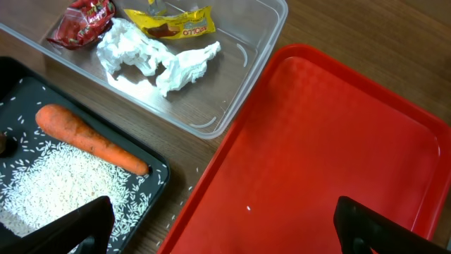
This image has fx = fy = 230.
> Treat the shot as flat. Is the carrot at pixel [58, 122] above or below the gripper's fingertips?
In the shot, the carrot at pixel [58, 122] is above the gripper's fingertips.
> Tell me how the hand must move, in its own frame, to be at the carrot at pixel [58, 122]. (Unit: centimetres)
It's 20 cm to the left, 4 cm down and 18 cm forward.
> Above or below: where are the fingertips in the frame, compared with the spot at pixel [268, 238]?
In the frame, the fingertips are above the spot at pixel [268, 238].
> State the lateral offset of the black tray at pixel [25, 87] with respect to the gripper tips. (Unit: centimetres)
Looks like 28 cm to the left.
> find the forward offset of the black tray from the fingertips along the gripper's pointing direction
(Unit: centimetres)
Roughly 24 cm.
